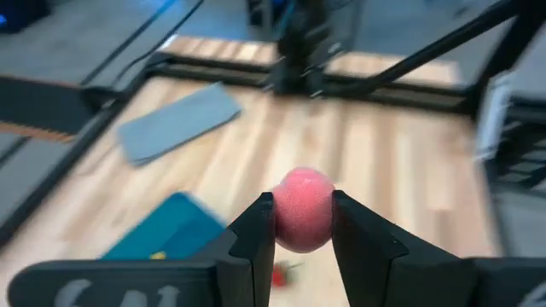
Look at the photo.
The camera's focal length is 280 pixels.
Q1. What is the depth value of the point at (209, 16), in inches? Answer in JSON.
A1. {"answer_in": 104.6}

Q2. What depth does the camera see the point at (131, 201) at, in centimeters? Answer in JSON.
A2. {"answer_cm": 46.7}

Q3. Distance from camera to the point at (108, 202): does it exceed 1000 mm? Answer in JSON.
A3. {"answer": false}

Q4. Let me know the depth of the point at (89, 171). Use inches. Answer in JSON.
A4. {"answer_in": 20.1}

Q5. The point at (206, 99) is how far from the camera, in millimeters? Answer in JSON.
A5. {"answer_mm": 607}

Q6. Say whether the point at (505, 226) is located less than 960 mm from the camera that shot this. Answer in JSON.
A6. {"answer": true}

